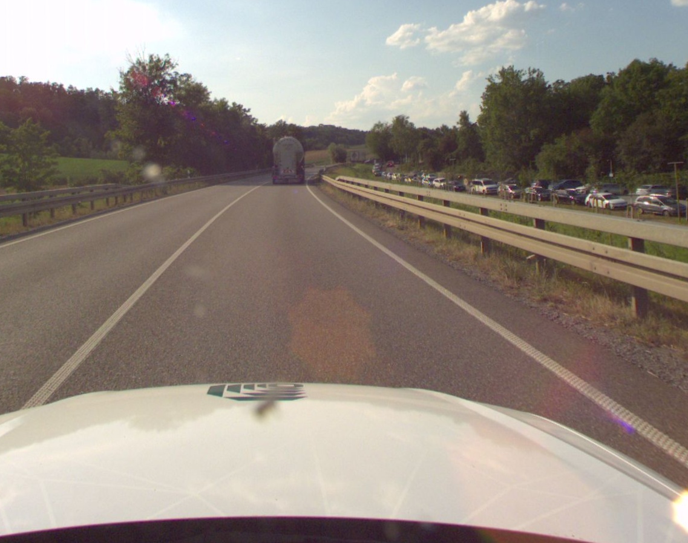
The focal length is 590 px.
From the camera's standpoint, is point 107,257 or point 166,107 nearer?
point 107,257

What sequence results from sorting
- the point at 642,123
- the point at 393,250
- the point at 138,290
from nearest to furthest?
the point at 138,290
the point at 393,250
the point at 642,123

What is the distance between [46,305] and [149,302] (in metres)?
1.11

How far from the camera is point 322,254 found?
9790 mm

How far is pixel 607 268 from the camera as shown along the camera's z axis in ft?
20.6

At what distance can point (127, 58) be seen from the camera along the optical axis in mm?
51954

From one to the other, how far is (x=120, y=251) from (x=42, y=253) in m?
1.33

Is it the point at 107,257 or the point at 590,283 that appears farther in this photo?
the point at 107,257

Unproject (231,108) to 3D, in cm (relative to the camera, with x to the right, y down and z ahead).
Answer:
(-1498, -2083, 7368)

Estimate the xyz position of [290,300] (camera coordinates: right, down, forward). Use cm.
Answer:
(-63, 30, 651)

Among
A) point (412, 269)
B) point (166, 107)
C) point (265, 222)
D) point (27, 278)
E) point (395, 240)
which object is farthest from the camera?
point (166, 107)

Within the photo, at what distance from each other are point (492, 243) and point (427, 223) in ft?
14.2

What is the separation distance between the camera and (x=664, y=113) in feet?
271

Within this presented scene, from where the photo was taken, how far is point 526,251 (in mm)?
9034

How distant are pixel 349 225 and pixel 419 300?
317 inches

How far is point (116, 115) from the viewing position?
52710 mm

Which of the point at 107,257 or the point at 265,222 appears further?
the point at 265,222

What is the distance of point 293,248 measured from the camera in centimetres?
1066

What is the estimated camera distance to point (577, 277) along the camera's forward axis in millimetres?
7944

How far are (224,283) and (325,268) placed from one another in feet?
5.51

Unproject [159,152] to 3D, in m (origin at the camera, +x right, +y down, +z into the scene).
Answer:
(-17.65, -10.83, 52.89)

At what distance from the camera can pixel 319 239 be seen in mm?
11836

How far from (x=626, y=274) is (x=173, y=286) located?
475 cm
